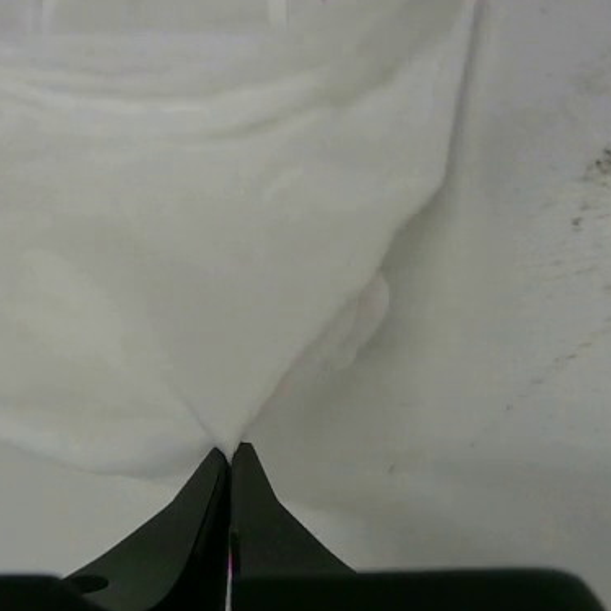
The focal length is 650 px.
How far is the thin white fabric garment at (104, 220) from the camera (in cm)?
31.2
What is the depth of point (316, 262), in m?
0.24
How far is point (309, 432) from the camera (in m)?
0.25
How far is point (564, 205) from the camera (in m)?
0.20
